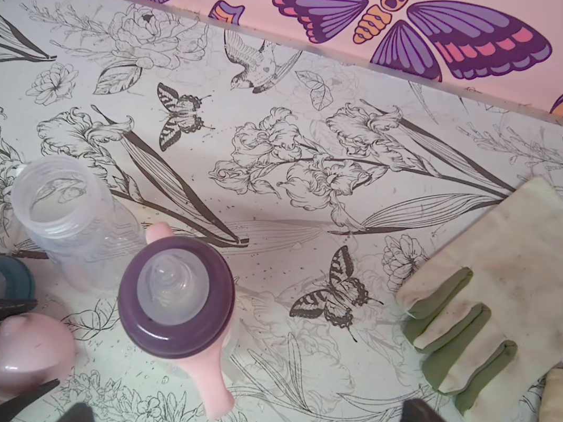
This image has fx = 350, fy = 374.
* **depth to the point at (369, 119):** 46.1 cm
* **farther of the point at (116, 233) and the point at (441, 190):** The point at (441, 190)
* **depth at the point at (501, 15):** 45.0 cm
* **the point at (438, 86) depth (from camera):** 51.3 cm
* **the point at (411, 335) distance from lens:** 34.1 cm
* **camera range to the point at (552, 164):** 46.7 cm
